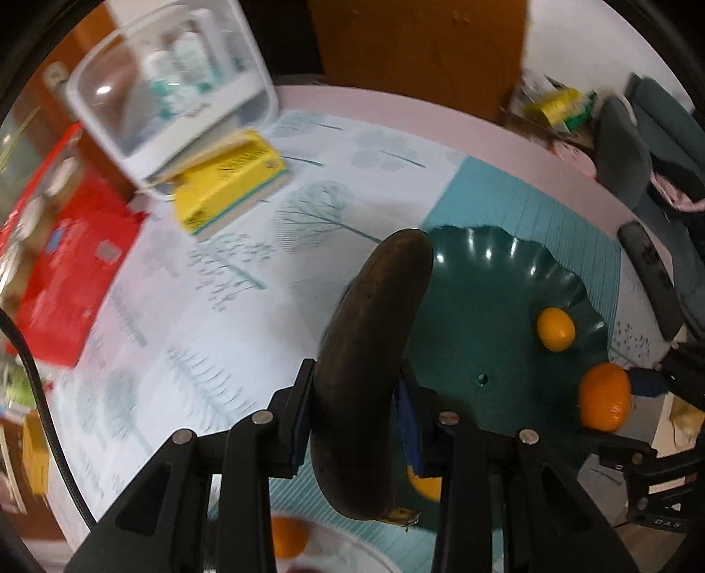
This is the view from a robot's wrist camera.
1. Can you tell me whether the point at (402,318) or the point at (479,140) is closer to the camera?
The point at (402,318)
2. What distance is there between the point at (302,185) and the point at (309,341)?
7.1 inches
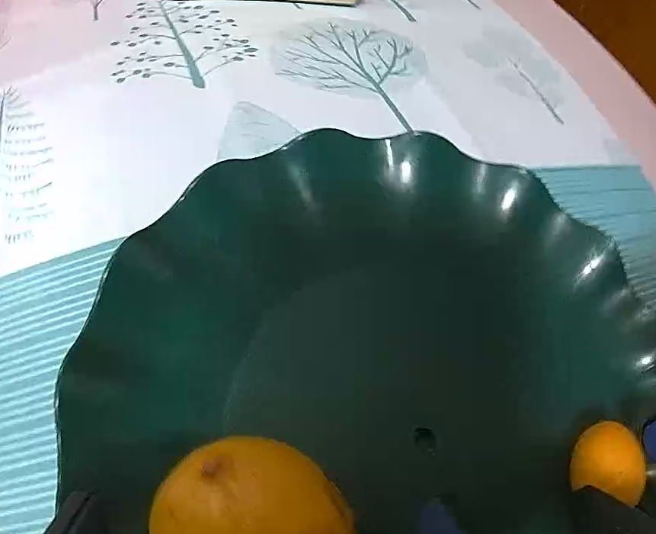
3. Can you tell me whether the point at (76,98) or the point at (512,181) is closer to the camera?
The point at (512,181)
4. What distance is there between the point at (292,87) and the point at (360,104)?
1.4 inches
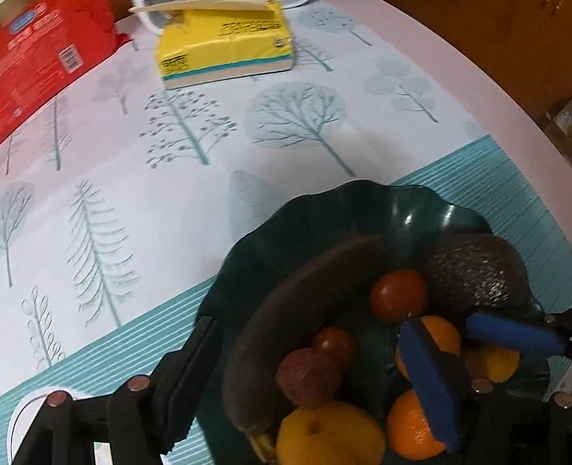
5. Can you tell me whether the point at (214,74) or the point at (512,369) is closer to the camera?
The point at (512,369)
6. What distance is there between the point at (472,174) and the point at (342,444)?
9.5 inches
